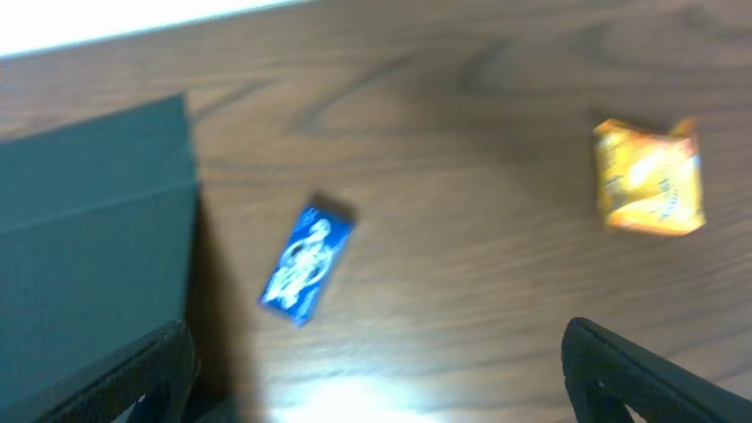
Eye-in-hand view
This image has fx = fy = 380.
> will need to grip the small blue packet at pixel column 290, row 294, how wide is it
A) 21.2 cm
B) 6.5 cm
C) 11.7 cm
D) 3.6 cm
D) 3.6 cm
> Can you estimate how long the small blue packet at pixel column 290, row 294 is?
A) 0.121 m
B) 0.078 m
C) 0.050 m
B) 0.078 m
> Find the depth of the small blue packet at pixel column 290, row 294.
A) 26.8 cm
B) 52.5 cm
A) 26.8 cm
